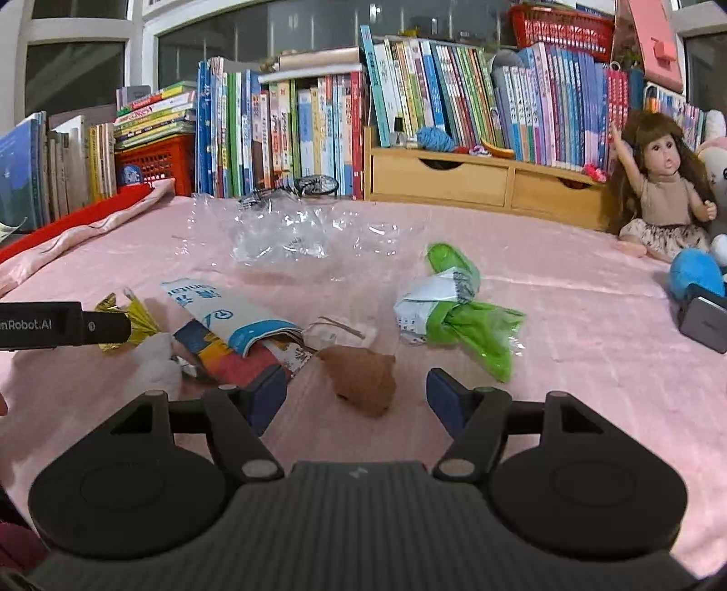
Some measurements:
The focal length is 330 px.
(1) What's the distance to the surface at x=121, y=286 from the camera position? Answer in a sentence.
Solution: Measured from the camera, the surface at x=121, y=286 is 283 millimetres away.
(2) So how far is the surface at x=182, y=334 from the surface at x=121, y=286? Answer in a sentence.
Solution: The actual distance between the surface at x=182, y=334 and the surface at x=121, y=286 is close to 160 millimetres.
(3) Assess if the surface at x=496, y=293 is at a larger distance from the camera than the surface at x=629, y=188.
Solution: Nope
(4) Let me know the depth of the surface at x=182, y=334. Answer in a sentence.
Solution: Seen from the camera, the surface at x=182, y=334 lies at a depth of 193 millimetres.
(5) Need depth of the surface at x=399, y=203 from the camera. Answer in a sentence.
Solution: The depth of the surface at x=399, y=203 is 531 millimetres.
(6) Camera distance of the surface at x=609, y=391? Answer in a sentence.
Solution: Measured from the camera, the surface at x=609, y=391 is 162 millimetres away.
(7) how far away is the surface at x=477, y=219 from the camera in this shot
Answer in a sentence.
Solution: Looking through the camera, the surface at x=477, y=219 is about 458 millimetres away.
